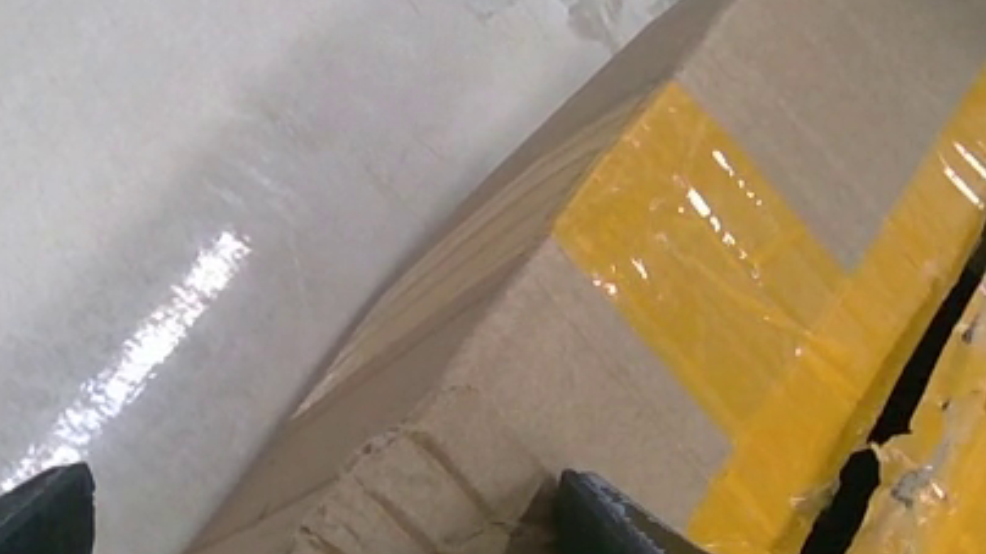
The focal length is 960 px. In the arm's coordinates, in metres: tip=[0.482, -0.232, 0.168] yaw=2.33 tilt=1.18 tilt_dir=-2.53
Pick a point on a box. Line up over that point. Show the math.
Box: pixel (679, 303)
Going straight down, the gripper lands at: (319, 491)
Gap right in the picture: about 0.059 m
Gap up in the picture: about 0.033 m
Picture right, in the arm's axes = (cos(yaw), sin(yaw)) = (cos(2.33), sin(2.33)) = (-0.688, 0.725)
Picture up, in the arm's axes = (-sin(yaw), cos(yaw)) = (-0.725, -0.688)
Move = gap right * picture right + gap up * picture up = 0.059 * (-0.688, 0.725) + 0.033 * (-0.725, -0.688) = (-0.065, 0.020) m
Goal = tip + move = (0.482, -0.232) + (-0.065, 0.020) = (0.417, -0.212) m
Distance to move = sqrt((-0.065)^2 + 0.020^2) = 0.068 m
Lined up before the move (within 0.02 m)? 0.068 >= 0.02, so no
